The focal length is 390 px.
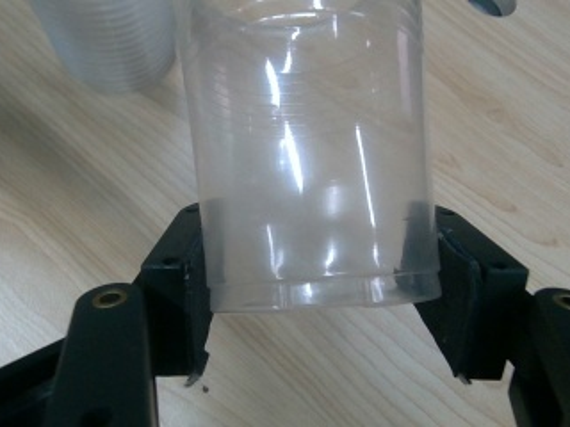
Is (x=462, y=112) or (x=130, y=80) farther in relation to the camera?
(x=462, y=112)

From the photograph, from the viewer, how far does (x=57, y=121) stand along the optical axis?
22.1cm

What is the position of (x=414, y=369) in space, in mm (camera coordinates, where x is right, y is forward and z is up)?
(70, 212, -85)

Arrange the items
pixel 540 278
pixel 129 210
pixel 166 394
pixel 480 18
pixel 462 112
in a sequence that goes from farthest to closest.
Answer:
1. pixel 480 18
2. pixel 462 112
3. pixel 540 278
4. pixel 129 210
5. pixel 166 394

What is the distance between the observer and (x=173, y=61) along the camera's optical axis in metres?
0.248

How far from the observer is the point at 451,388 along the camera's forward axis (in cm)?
21.2

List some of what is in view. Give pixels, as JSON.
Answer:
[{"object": "clear plastic cup", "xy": [312, 150]}]

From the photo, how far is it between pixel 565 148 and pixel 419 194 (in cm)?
27.5

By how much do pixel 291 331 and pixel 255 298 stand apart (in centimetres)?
13.7

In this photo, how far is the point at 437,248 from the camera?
84 millimetres

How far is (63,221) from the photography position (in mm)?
203

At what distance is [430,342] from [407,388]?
29 millimetres

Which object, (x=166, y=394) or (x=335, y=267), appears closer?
(x=335, y=267)

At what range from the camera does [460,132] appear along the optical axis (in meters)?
0.274

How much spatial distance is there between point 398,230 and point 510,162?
23.9 cm

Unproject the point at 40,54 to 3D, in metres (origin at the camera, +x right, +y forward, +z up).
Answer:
(-0.151, 0.234, 0.099)

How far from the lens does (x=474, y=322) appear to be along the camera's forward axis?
0.074m

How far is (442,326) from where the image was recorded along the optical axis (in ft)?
0.276
